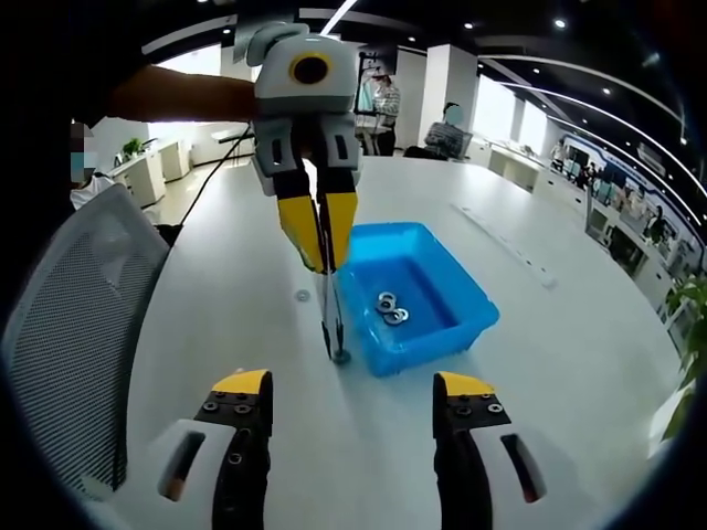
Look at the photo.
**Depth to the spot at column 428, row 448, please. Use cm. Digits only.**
13.4

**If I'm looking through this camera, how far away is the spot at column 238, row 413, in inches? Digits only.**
2.6

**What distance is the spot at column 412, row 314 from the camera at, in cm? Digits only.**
23.9

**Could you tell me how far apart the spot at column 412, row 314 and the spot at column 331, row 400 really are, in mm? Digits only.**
122

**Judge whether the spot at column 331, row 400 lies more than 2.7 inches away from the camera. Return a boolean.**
true

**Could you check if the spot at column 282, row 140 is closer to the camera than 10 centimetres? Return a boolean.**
false

